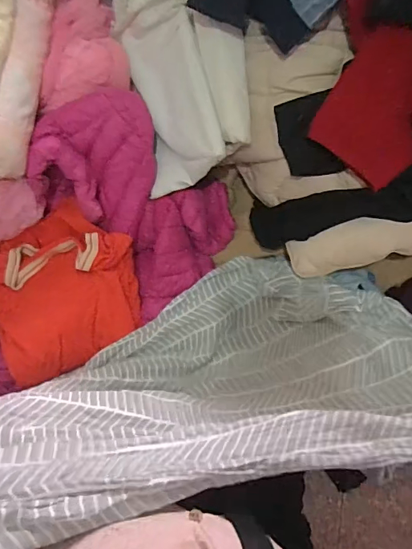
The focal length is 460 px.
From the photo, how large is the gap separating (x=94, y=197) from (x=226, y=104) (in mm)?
253

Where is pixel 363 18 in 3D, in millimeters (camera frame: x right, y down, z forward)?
(199, -323, 570)

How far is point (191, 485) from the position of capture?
0.407 meters

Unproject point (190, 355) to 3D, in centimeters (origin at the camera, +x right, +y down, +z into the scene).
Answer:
(-2.5, 13.3, 74.7)

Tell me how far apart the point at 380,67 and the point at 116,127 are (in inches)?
14.75

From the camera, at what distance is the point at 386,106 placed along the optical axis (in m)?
0.569

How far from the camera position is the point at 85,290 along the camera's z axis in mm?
737

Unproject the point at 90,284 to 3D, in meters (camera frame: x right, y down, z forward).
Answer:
(-0.187, 0.016, 0.737)

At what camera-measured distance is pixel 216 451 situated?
0.434 meters

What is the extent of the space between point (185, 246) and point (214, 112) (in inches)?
8.59

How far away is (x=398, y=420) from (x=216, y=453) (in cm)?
19.3

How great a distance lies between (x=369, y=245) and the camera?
0.646 meters

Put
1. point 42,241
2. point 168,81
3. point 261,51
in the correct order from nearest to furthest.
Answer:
point 261,51 → point 168,81 → point 42,241

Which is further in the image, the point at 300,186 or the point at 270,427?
the point at 300,186

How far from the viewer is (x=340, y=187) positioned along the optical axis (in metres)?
0.643

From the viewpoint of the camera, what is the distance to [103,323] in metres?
0.746

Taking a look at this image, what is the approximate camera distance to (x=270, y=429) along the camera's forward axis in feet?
1.514

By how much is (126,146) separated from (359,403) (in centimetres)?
49.7

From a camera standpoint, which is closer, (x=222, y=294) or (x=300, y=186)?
(x=300, y=186)

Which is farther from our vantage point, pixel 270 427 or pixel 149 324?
pixel 149 324

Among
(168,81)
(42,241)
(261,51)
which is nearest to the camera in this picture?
(261,51)

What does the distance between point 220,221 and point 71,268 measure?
0.848 ft

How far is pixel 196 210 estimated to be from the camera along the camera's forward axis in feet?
2.512
